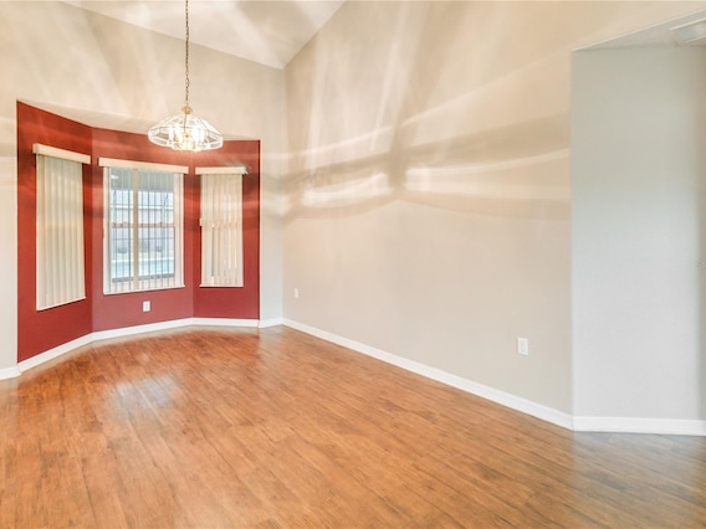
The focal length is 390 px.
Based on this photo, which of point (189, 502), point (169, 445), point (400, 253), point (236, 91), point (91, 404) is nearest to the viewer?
point (189, 502)

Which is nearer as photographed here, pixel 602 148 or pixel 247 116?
pixel 602 148

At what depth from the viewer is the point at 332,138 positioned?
4.92m

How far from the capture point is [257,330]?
5.48 meters

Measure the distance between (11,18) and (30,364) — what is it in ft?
11.1

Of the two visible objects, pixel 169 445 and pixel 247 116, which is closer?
pixel 169 445

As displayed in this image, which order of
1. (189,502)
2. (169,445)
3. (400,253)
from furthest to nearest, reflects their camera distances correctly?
(400,253), (169,445), (189,502)

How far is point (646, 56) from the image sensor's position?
2656 millimetres

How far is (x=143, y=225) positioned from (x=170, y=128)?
2478 mm

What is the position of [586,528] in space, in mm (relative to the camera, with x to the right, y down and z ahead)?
(1079, 1226, 1817)

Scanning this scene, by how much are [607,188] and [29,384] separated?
5.07m

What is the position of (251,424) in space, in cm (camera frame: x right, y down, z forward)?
(-74, 117, 280)

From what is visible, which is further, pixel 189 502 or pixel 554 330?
pixel 554 330

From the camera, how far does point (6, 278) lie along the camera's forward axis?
11.9 feet

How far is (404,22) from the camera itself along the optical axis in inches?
152

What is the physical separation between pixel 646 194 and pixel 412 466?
7.88ft

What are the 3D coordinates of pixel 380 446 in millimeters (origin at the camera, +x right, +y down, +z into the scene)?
(180, 1193, 2529)

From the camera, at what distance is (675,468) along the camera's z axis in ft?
7.55

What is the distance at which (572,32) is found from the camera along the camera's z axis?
2696 mm

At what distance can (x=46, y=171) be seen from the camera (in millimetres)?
4122

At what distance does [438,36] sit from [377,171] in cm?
139

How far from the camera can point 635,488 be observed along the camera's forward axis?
6.97ft

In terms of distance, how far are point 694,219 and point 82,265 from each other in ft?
19.8
